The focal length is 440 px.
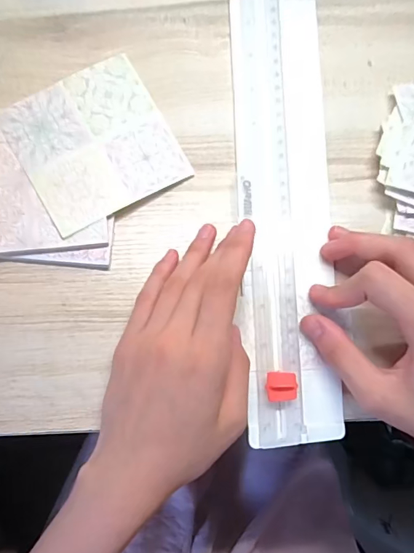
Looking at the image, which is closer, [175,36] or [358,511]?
[175,36]

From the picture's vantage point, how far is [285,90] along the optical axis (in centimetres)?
33.5

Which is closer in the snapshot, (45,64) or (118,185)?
(118,185)

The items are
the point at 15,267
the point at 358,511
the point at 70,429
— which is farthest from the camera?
the point at 358,511

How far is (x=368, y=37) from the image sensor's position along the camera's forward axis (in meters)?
0.360

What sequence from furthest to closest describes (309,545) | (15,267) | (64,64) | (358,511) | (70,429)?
1. (358,511)
2. (309,545)
3. (64,64)
4. (15,267)
5. (70,429)

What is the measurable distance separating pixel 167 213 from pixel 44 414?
15.5 cm

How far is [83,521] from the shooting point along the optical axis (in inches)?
8.81

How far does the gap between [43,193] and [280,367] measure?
0.622 feet

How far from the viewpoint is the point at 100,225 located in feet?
0.955

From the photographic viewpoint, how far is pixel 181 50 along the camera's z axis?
345 millimetres

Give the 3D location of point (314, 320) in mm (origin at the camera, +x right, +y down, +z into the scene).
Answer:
(66, 29, 281)

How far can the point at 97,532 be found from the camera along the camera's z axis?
8.67 inches

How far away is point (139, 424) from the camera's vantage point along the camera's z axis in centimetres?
23.0

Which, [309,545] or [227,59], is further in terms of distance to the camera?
[309,545]

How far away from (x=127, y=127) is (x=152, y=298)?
121mm

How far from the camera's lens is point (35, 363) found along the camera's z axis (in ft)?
0.897

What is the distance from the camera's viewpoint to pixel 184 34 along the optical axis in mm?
348

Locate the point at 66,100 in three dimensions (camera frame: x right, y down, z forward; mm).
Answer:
(-96, -115, 314)

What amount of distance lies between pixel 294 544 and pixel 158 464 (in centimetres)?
28.0

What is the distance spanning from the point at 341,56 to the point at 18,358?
12.11 inches

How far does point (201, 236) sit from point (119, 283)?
0.202ft

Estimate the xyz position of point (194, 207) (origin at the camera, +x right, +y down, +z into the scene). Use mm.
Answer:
(-9, -44, 311)
